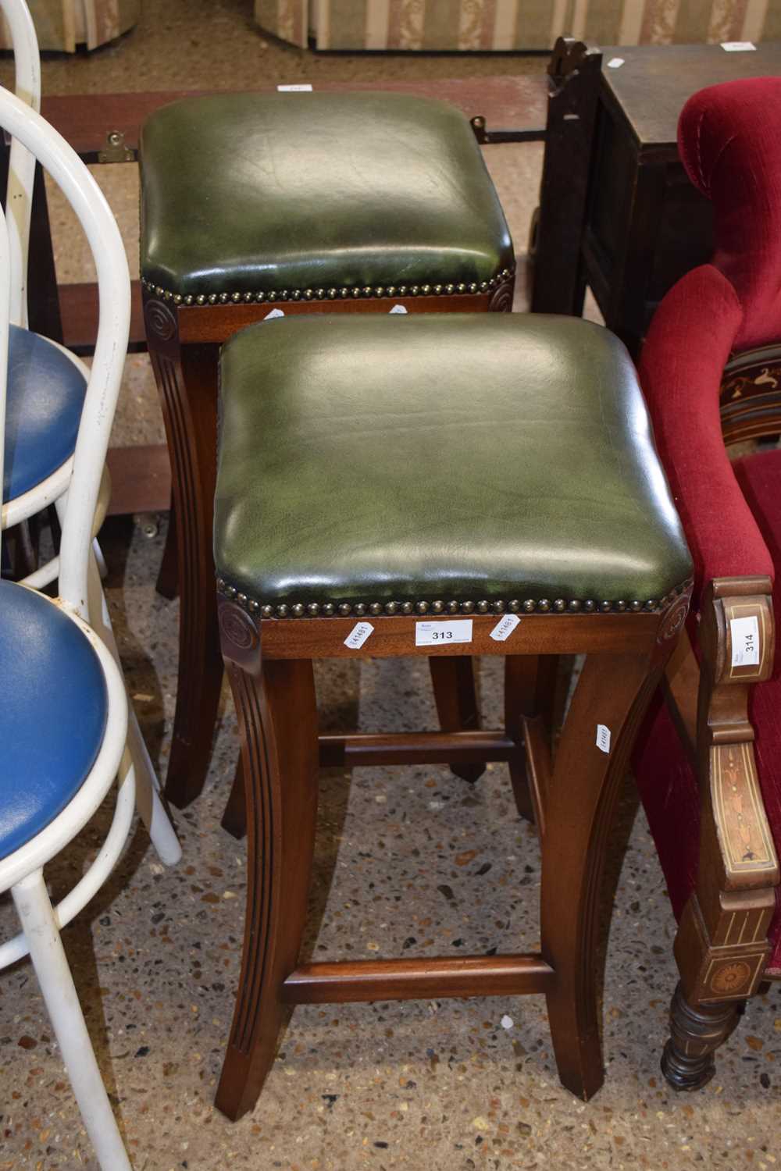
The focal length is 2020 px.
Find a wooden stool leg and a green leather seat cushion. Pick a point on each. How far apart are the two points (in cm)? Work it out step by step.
Wooden stool leg: at (194, 543), depth ≈ 221.9 cm
Green leather seat cushion: at (439, 465), depth ≈ 175.8 cm
Offset across the image ≈ 26.6 cm
Depth offset = 221.9 − 175.8 = 46.1 cm
Total distance = √(offset across the image² + depth offset²) = √(26.6² + 46.1²) = 53.2 cm
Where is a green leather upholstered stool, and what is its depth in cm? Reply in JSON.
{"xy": [436, 571], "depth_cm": 169.1}
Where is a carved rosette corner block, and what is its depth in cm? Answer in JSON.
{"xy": [238, 635], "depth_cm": 174.1}
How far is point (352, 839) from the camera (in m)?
2.44
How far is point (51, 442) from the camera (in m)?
2.04
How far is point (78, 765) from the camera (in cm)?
178.0
